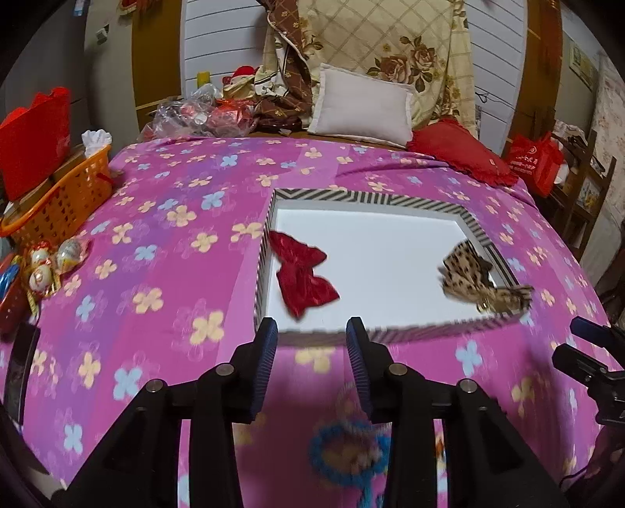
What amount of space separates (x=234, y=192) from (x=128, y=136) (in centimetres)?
133.8

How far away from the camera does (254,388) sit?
72 mm

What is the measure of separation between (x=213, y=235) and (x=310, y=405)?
24.8cm

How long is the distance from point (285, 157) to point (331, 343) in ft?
1.519

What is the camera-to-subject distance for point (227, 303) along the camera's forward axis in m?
0.238

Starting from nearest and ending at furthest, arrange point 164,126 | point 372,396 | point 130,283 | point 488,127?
point 372,396
point 130,283
point 164,126
point 488,127

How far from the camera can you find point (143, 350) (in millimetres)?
185

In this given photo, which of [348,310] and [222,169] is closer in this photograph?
[348,310]

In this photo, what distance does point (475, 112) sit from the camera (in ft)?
2.345

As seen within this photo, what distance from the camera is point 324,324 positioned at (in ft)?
0.745

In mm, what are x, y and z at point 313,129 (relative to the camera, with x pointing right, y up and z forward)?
(0, 493, 800)

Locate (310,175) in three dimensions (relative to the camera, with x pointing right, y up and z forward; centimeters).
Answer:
(-0.5, 16.1, 42.6)

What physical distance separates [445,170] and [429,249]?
17.13 inches

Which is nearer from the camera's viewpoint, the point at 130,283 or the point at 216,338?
the point at 216,338

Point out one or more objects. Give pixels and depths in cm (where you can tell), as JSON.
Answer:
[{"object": "red bow", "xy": [303, 275], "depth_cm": 24.3}, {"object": "white pillow", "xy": [363, 106], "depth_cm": 76.8}, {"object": "dark scrunchie", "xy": [474, 279], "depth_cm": 24.8}, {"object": "red bag", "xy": [34, 141]}, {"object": "orange basket", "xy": [66, 202]}, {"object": "blue hair ring", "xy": [347, 453]}]

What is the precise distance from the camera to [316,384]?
18.6cm

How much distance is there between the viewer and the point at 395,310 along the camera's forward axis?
24.4cm

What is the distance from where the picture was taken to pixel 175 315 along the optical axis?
220 millimetres
